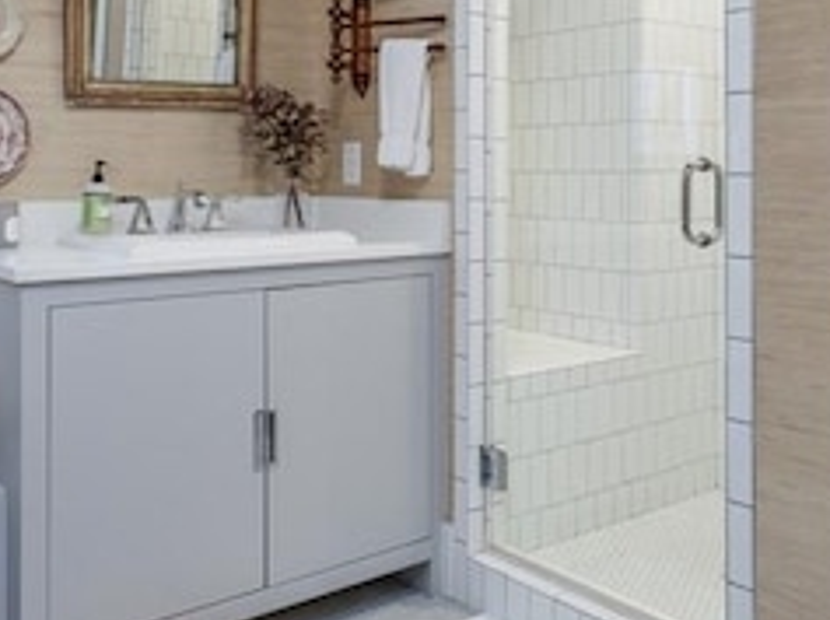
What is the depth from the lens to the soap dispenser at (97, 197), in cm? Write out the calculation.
Edges: (100, 160), (95, 234)
Real span across the view ≈ 19.7 cm
Span in pixels = √((100 − 95)² + (234 − 160)²) = 74 px
Focal length ≈ 980 px
Distance from the camera = focal length × real span ÷ span in pixels = 980 × 19.7 ÷ 74 = 260.9 cm
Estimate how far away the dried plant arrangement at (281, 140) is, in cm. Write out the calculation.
Edges: (287, 88), (287, 180)
Real span across the view ≈ 28.1 cm
Span in pixels = 180 − 88 = 92 px
Distance from the camera = focal length × real span ÷ span in pixels = 980 × 28.1 ÷ 92 = 299.3 cm
